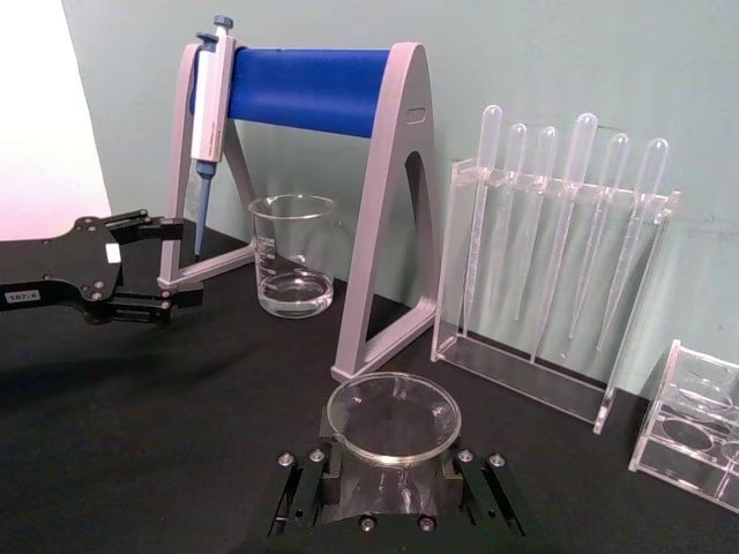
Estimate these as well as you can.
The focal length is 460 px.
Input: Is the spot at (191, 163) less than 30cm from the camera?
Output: No
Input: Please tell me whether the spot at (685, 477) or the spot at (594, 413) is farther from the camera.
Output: The spot at (594, 413)
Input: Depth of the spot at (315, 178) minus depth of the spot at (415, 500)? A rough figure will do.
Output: 43cm
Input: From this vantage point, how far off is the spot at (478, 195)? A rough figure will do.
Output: 38cm
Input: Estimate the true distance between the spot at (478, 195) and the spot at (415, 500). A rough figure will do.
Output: 28cm
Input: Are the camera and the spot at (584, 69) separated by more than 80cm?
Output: No
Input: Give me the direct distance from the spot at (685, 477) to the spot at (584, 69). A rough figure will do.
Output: 30cm
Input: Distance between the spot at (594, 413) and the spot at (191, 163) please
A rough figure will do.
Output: 52cm
